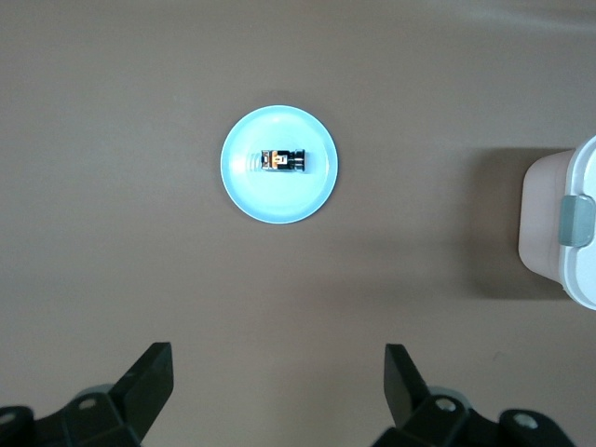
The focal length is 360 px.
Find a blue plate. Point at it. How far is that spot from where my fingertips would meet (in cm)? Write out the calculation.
Where the fingertips would meet: at (278, 363), depth: about 16.4 cm
Blue plate: at (274, 197), depth: about 58.8 cm
Ahead = object depth - fingertip depth = 58.8 - 16.4 = 42.4 cm
Right of the fingertips: about -3.3 cm
Down from the fingertips: about -11.0 cm
Total distance = sqrt(ahead^2 + right^2 + down^2) = sqrt(42.4^2 + (-3.3)^2 + (-11.0)^2) = 43.9 cm
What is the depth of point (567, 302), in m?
0.62
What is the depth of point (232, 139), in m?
0.57
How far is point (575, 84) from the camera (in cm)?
59.0
